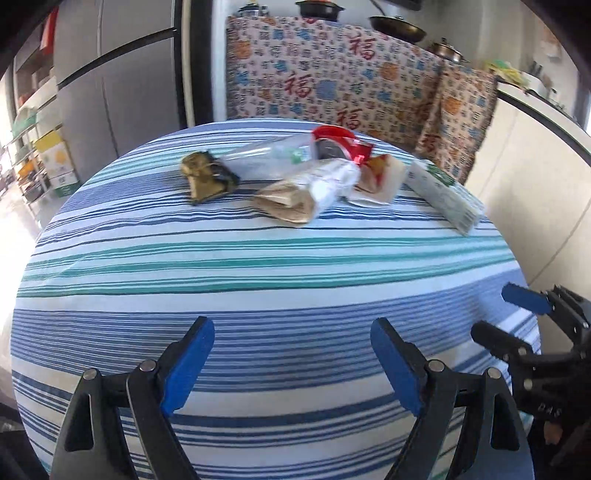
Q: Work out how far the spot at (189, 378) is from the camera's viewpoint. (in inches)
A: The depth is 3.0 in.
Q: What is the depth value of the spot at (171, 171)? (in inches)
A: 9.9 in, roughly.
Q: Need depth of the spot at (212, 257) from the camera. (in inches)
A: Depth: 6.7 in.
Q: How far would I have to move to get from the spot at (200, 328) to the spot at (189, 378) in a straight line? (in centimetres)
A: It comes to 2.6 cm.
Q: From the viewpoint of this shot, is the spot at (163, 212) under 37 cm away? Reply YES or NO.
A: YES
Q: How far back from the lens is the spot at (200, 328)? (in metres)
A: About 0.096 m.
